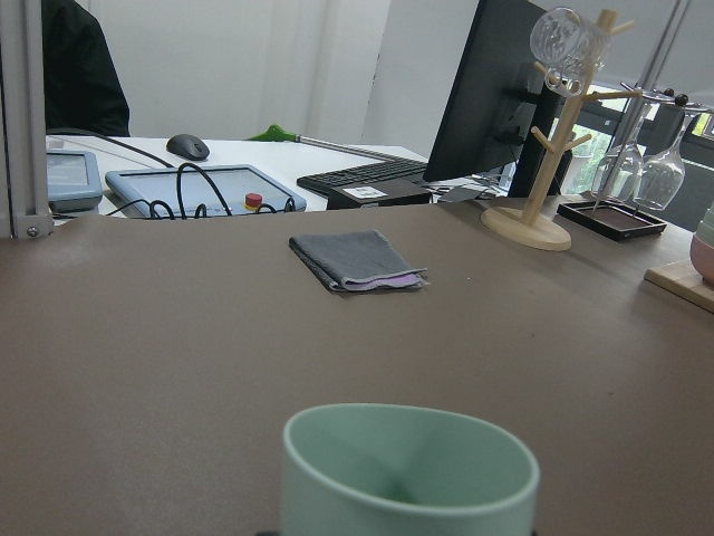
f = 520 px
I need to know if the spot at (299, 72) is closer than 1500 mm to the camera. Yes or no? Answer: No
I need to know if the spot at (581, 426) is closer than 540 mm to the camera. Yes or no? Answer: Yes
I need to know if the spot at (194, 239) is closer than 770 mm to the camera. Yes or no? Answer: Yes
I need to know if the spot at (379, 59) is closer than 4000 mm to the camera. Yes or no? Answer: Yes
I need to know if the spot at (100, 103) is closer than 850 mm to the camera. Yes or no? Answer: No
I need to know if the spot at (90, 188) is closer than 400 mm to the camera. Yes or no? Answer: No
